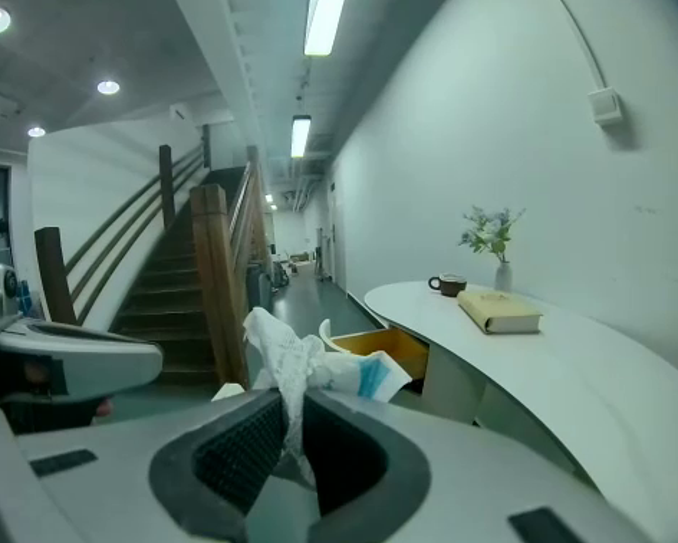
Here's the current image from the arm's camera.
In this image, the depth of the spot at pixel (296, 91) is roughly 1.97 m.
The direct distance between the spot at pixel (411, 132) and the spot at pixel (207, 230) works out to 1.41 m.
As far as I can tell, the spot at pixel (207, 230) is 0.95 m from the camera.
Between the spot at pixel (437, 390) and the spot at pixel (411, 132), the lens is nearest to the spot at pixel (437, 390).
Measured from the camera, the spot at pixel (270, 223) is 4.55 m away.
From the camera's viewpoint, the farther of the spot at pixel (203, 312) and the spot at pixel (298, 288) is the spot at pixel (298, 288).
